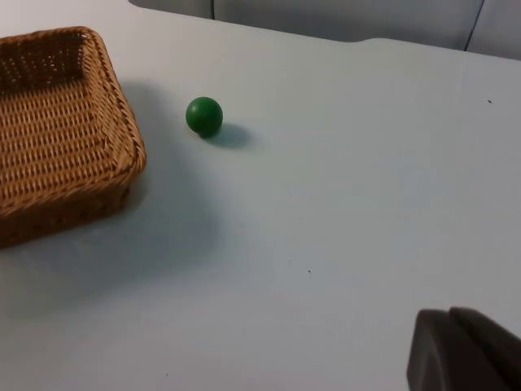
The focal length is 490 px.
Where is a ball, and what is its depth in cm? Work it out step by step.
Location: (203, 110)
Edges: (204, 97), (204, 137)
Apparent span = 137 - 97 = 40 px
Real span ≈ 4.5 cm
Depth = focal length × real span / apparent span = 490 × 4.5 / 40 = 55.1 cm
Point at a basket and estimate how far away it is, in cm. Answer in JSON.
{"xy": [73, 156], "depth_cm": 54.7}
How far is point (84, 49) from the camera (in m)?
0.614
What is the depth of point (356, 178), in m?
0.545
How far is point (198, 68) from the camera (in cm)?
68.1
